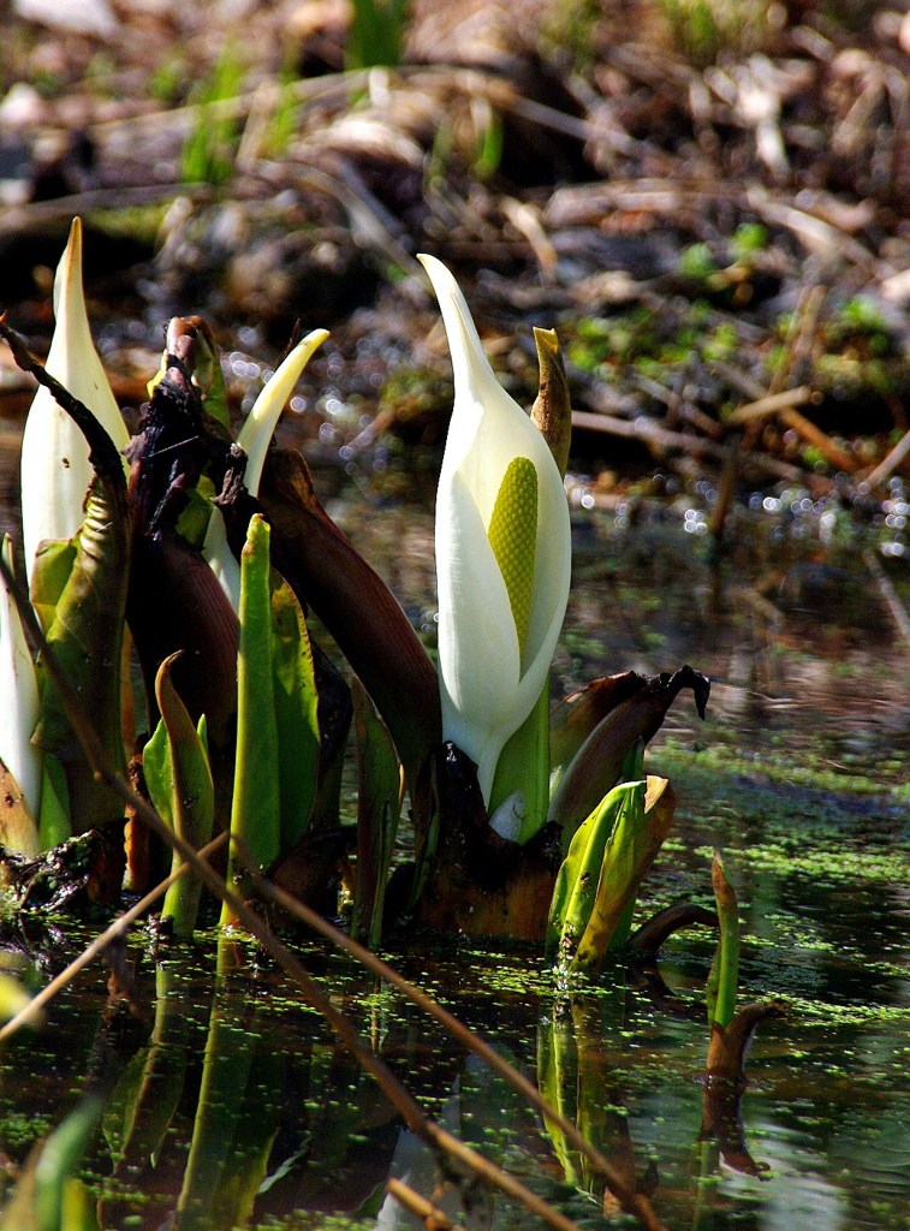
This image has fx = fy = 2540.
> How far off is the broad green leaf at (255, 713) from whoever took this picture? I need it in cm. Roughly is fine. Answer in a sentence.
Measured from the camera, the broad green leaf at (255, 713) is 83 cm away.
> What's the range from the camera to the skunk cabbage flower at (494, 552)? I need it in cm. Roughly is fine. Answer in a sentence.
From where the picture was taken, the skunk cabbage flower at (494, 552) is about 84 cm away.
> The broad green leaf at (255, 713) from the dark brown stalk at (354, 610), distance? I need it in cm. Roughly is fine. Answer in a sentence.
The actual distance between the broad green leaf at (255, 713) and the dark brown stalk at (354, 610) is close to 5 cm.
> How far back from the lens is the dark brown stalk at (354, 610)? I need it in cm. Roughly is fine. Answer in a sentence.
The dark brown stalk at (354, 610) appears at a camera distance of 86 cm.
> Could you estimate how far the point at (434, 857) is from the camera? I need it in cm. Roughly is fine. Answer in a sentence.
The point at (434, 857) sits 87 cm from the camera.
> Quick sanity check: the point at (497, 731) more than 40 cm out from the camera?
yes
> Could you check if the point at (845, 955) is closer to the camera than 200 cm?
yes
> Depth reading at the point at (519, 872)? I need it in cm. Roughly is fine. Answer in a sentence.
The camera sees the point at (519, 872) at a depth of 87 cm.
